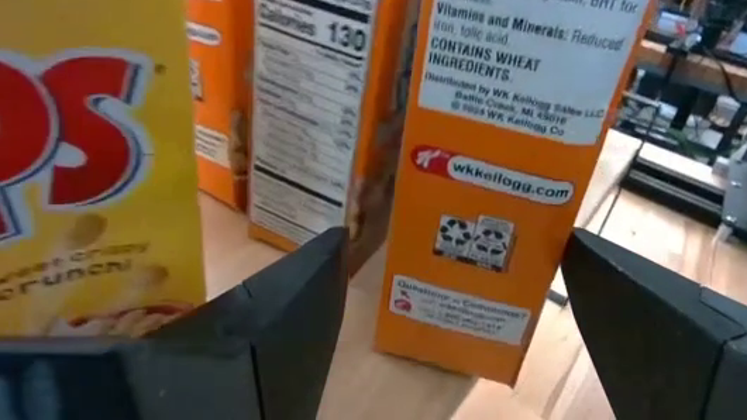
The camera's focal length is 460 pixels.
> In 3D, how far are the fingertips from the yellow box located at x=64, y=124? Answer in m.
around 0.080 m
